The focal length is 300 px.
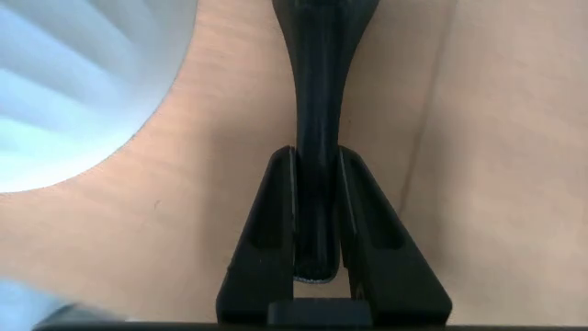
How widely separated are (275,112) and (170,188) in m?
0.057

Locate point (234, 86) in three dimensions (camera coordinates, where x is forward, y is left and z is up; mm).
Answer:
(131, 25, 34)

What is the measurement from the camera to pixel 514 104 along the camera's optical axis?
12.5 cm

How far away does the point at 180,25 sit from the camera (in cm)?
13.4

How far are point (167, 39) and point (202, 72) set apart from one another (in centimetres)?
2.2

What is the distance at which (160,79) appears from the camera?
0.441 ft

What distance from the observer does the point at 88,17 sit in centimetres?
11.8

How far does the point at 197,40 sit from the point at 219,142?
0.047m

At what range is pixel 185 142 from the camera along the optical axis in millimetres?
131

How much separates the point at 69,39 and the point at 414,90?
0.143m

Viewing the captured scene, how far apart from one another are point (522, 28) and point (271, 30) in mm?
107

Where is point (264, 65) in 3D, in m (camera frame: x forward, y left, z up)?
(0.131, 0.012, 0.043)

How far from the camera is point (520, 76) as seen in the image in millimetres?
125

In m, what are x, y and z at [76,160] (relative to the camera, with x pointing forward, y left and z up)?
(0.137, 0.099, 0.002)

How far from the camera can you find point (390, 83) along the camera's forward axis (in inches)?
5.10

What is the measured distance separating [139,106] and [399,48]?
119mm

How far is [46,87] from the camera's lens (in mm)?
122

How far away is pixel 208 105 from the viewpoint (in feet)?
0.430
